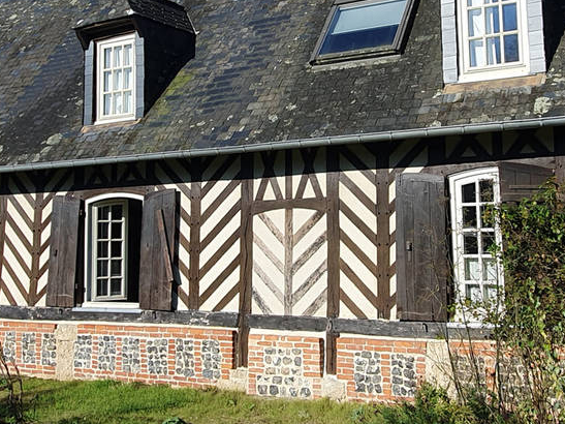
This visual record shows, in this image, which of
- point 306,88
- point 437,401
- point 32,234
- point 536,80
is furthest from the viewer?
point 32,234

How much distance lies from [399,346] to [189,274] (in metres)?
2.87

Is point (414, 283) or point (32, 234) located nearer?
point (414, 283)

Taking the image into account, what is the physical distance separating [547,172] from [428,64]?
1.98 meters

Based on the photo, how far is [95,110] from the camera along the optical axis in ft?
36.2

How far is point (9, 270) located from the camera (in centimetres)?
1132

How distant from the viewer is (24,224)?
36.9 feet

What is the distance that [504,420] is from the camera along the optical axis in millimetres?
4439

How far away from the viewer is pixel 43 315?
35.6ft

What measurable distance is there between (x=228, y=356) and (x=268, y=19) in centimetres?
474

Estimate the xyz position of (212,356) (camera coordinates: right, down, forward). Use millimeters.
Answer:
(-829, 1695, 9360)

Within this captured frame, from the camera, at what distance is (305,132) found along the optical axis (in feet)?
28.3

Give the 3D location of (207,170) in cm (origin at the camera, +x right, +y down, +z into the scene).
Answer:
(-92, -52, 954)

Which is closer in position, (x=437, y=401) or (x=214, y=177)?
(x=437, y=401)

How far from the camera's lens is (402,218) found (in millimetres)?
8057

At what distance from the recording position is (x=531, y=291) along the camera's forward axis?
6579 mm

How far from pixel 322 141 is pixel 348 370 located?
2.46 metres

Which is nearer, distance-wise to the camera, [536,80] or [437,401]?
[437,401]

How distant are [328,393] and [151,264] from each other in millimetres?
2841

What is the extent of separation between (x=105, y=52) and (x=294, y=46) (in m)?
2.90

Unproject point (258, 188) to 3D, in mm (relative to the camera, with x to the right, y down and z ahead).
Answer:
(-278, -278, 9148)

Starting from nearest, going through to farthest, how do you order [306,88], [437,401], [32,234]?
[437,401] → [306,88] → [32,234]

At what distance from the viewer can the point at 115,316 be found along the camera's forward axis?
33.4 feet
